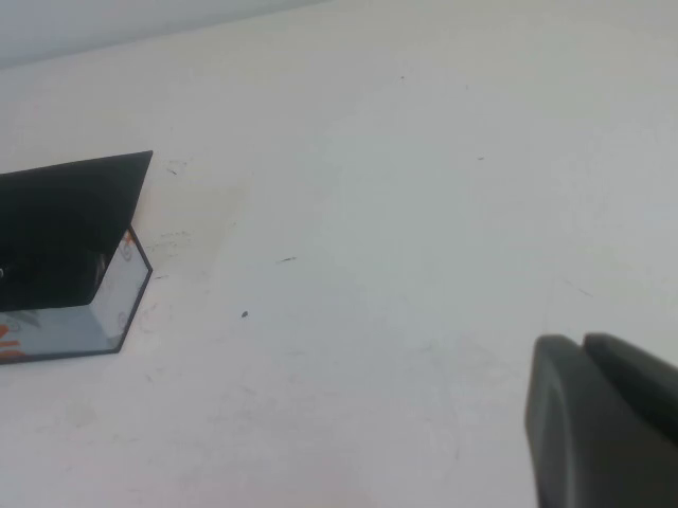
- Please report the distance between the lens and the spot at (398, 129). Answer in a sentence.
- Along the camera's viewing axis, the spot at (398, 129) is 0.48 meters out.
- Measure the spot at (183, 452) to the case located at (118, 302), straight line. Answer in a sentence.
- The direct distance between the spot at (183, 452) and the case located at (118, 302) works out to 0.11 meters.
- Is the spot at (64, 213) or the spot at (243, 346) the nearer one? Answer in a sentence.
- Between the spot at (64, 213) and the spot at (243, 346), the one more in the foreground is the spot at (243, 346).
